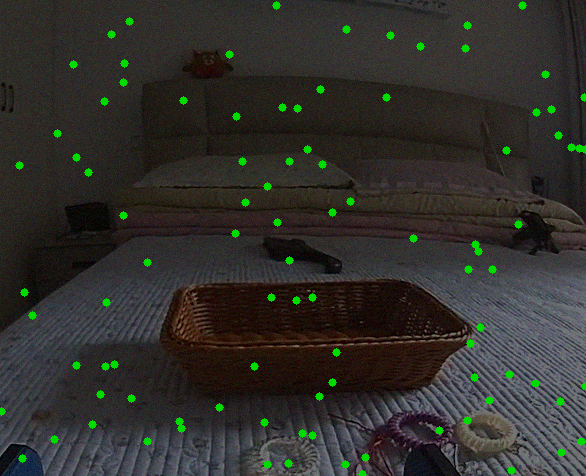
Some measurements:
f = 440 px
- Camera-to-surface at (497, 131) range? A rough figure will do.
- Around 7 feet
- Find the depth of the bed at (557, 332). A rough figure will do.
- Around 2 feet
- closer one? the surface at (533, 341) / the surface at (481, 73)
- The surface at (533, 341)
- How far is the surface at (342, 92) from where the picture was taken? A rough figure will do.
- Around 6 feet
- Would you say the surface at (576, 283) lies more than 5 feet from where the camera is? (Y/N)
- N
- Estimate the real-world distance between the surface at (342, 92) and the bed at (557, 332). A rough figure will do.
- Around 5 feet
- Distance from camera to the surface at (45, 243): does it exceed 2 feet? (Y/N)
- Y
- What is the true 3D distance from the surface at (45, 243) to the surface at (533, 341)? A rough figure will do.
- Around 6 feet
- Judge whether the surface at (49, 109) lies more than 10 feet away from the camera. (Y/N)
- N
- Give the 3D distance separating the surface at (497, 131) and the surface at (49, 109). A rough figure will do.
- Around 7 feet
